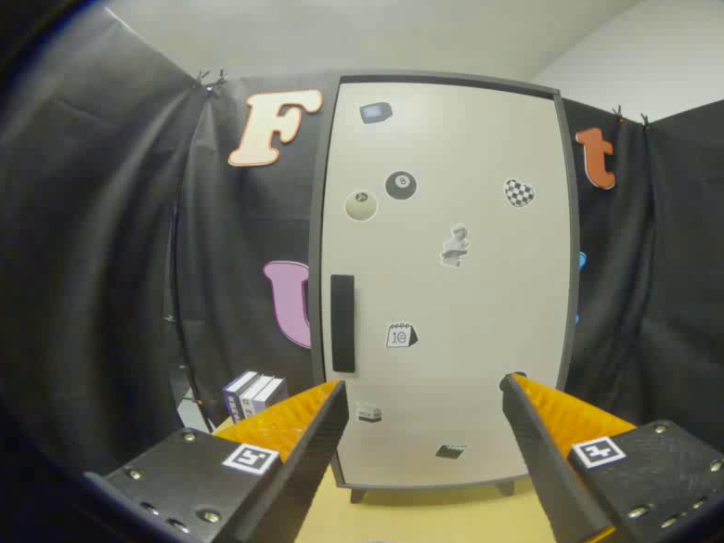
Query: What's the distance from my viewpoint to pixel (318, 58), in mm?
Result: 1855 millimeters.
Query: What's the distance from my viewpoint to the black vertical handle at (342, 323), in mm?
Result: 390 millimeters.
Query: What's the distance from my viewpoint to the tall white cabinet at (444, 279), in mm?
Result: 384 millimeters.
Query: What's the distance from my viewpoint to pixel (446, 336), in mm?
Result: 389 millimeters.
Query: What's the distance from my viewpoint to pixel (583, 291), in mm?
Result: 829 millimeters.
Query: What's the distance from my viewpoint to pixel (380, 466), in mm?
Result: 429 millimeters.
